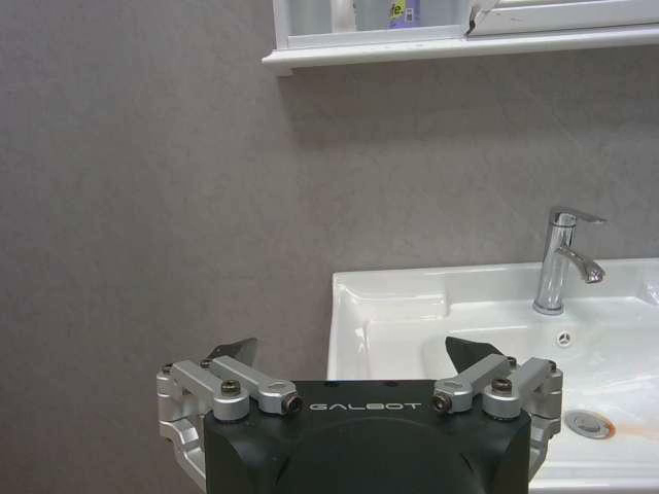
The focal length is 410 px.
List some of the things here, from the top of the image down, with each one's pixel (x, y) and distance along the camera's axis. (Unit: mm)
white wall cabinet: [309, 33], 669 mm
chrome faucet: [558, 254], 684 mm
white ceramic sink: [389, 324], 727 mm
metal sink drain: [588, 424], 636 mm

